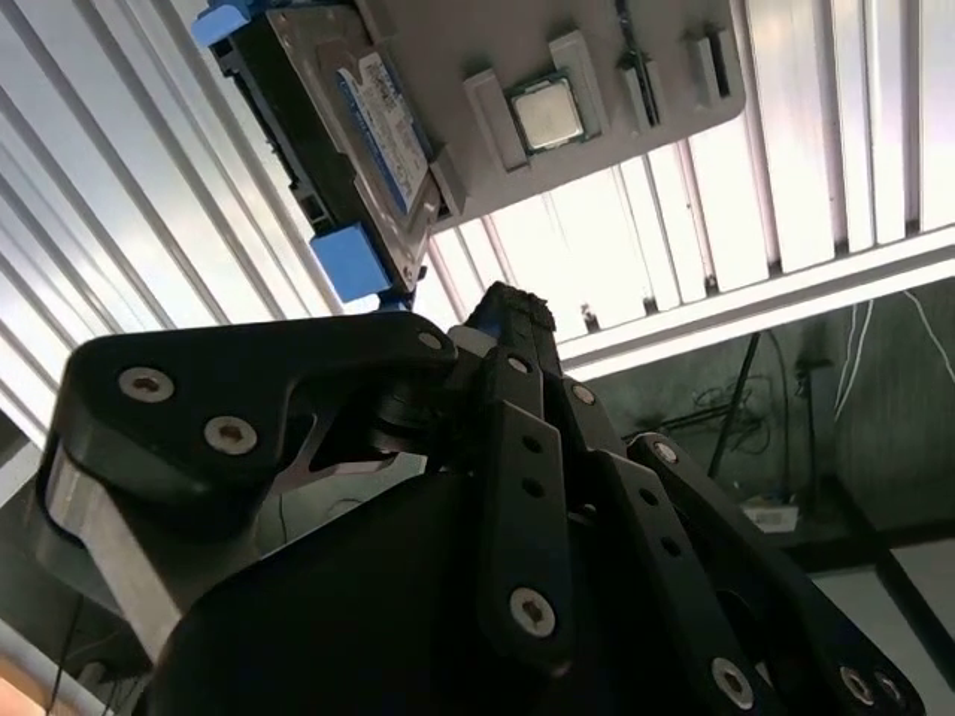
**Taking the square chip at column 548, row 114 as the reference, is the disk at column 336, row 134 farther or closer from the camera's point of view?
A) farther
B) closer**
B)

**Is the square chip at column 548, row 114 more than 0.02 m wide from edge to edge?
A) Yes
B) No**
A)

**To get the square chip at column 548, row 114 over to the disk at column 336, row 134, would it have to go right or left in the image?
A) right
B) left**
B)

